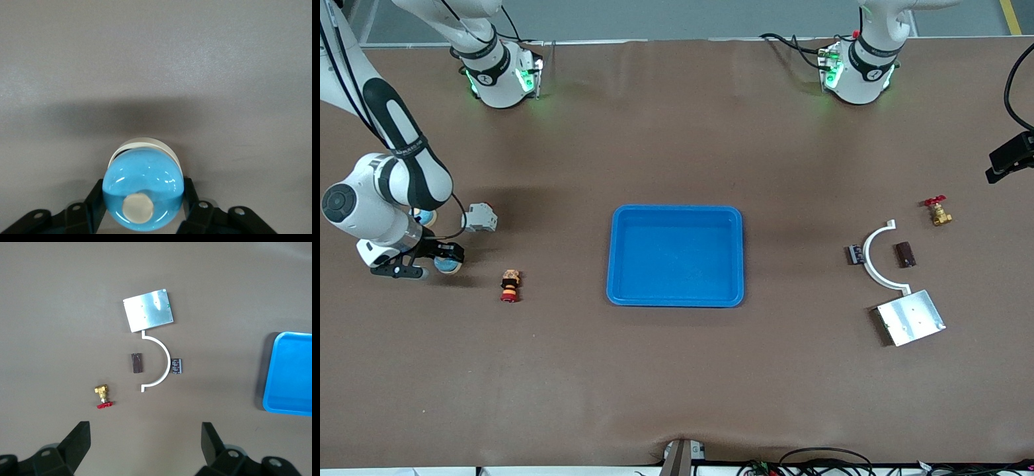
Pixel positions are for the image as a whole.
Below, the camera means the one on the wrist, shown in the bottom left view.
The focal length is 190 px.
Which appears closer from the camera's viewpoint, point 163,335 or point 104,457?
point 163,335

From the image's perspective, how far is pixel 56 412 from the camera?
65.2cm

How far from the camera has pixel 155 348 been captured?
614mm

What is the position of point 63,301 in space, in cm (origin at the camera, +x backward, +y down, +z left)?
(-59.4, -18.8, 29.7)

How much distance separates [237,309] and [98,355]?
46.9cm

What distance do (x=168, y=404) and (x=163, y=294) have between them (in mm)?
354

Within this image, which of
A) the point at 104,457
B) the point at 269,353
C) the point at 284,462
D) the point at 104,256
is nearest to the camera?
the point at 284,462

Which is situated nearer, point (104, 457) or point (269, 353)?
point (269, 353)

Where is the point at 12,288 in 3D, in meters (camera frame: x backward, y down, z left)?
(-0.589, -0.228, 0.457)

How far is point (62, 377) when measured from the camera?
63.2cm

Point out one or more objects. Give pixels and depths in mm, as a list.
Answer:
- capacitor (176, 366): 601 mm

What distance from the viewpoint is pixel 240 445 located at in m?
0.663

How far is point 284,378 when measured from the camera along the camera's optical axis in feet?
2.036

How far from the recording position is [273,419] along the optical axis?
646 mm

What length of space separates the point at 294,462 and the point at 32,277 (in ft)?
3.537

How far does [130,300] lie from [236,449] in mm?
513

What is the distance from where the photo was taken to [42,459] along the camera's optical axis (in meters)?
0.099

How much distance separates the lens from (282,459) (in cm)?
9.8
